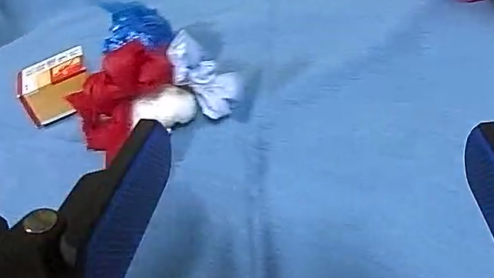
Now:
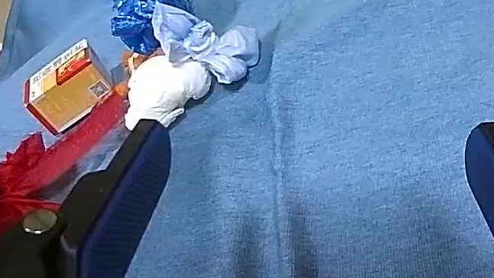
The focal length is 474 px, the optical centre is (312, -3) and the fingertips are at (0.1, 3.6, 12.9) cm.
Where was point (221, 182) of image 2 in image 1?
[199, 204]
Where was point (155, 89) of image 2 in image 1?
[145, 108]
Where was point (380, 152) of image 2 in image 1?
[342, 197]
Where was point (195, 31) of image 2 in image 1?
[197, 70]
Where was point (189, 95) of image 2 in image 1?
[177, 118]
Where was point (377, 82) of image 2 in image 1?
[340, 140]
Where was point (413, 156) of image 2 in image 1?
[368, 205]
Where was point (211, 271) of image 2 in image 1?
out of view
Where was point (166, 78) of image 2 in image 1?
[157, 100]
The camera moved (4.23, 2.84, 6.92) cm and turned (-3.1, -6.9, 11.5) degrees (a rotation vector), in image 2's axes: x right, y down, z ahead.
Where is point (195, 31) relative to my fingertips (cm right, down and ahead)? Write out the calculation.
Same point in image 1: (197, 70)
Lens distortion: small
Without the rotation = (197, 70) rotated by (3.1, 6.9, -11.5) degrees = (270, 58)
Shift in x = 270 − 195 = 75 px
Pixels from centre = 270 − 312 = -42 px
Depth = (focal length × move right − pixels from centre × move ahead) ÷ shift = (474 × 4.23 − (-42) × 6.92) ÷ 75 = (2005.02 − (-290.64)) ÷ 75 = 2295.66 ÷ 75 = 30.6 cm
Right of the camera ≈ -7.8 cm
Down from the camera ≈ 2.3 cm
From the fingertips = (right, down, depth) − fingertips = (-7.8, 2.3, 30.6) − (0.1, 3.6, 12.9) = (-7.9, -1.3, 17.7) cm
Would closing now pinch that exact spot? no
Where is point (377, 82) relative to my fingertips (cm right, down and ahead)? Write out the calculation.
Same point in image 1: (340, 140)
Lens distortion: small
Without the rotation = (340, 140) rotated by (3.1, 6.9, -11.5) degrees = (422, 101)
Shift in x = 422 − 377 = 45 px
Pixels from centre = 422 − 312 = 110 px
Depth = (focal length × move right − pixels from centre × move ahead) ÷ shift = (474 × 4.23 − 110 × 6.92) ÷ 45 = (2005.02 − 761.2) ÷ 45 = 1243.82 ÷ 45 = 27.6 cm
Right of the camera = (x − centre x) × depth ÷ focal length = (377 − 312) × 27.6 ÷ 474 = 3.8 cm
Down from the camera = (y − centre y) × depth ÷ focal length = (82 − (-3)) × 27.6 ÷ 474 = 4.9 cm
From the fingertips = (right, down, depth) − fingertips = (3.8, 4.9, 27.6) − (0.1, 3.6, 12.9) = (3.7, 1.3, 14.7) cm
Would closing now pinch that exact spot? no
